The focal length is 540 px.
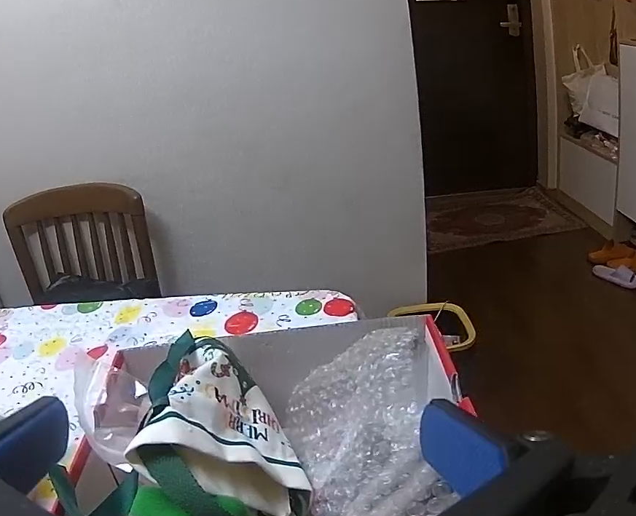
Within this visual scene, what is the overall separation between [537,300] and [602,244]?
687 mm

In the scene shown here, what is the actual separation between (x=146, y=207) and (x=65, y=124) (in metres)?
0.319

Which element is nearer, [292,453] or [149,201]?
[292,453]

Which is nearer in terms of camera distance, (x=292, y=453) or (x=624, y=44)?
(x=292, y=453)

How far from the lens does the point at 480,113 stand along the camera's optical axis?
115.13 inches

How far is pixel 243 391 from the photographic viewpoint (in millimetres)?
373

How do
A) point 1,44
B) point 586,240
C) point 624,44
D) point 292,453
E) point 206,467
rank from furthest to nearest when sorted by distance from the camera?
point 586,240, point 624,44, point 1,44, point 292,453, point 206,467

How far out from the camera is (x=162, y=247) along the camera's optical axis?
57.15 inches

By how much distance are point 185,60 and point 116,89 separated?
19.5 cm

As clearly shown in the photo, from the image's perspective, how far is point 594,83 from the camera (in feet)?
8.201

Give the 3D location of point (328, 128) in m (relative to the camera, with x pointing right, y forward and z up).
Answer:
(0.030, 1.361, 0.330)

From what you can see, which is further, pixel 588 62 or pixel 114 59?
pixel 588 62

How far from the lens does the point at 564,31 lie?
8.494ft

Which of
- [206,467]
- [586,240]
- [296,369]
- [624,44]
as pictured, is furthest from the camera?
[586,240]

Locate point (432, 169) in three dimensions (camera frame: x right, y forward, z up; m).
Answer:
(0.657, 3.027, 0.500)

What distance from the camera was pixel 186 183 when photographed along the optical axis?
1387 millimetres

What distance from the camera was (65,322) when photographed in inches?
28.48

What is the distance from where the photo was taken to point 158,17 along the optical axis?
1.208m

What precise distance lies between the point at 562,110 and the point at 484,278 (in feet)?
4.091

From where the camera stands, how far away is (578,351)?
5.647 feet

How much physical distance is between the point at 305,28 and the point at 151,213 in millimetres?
634

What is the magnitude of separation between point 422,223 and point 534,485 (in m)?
1.442

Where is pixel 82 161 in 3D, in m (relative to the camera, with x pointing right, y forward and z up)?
(-0.620, 1.335, 0.264)
